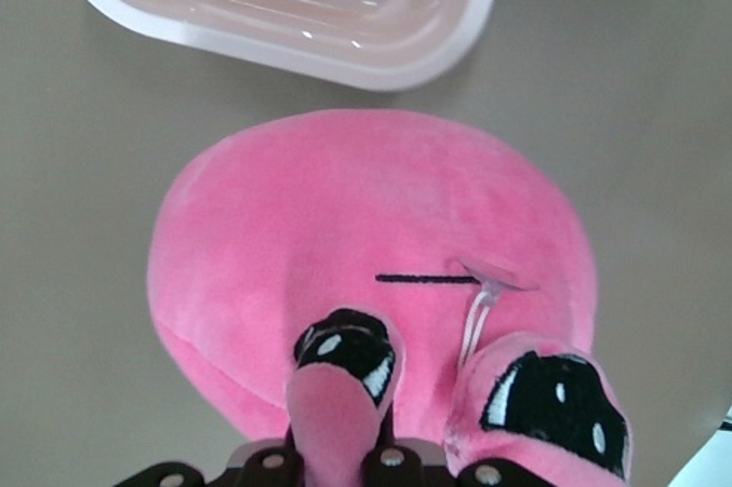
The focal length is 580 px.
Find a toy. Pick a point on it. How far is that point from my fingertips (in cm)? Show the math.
Where the fingertips would meet: pixel (346, 413), depth ≈ 16.4 cm
Toy: pixel (356, 262), depth ≈ 19.2 cm
Forward = object depth - fingertip depth = 19.2 - 16.4 = 2.8 cm
Right of the fingertips ≈ 0.1 cm
Down from the fingertips ≈ -4.1 cm
Distance = sqrt(forward^2 + right^2 + down^2) = sqrt(2.8^2 + 0.1^2 + (-4.1)^2) = 5.0 cm
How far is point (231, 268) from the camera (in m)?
0.20
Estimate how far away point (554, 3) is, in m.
0.45
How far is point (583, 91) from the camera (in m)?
0.48
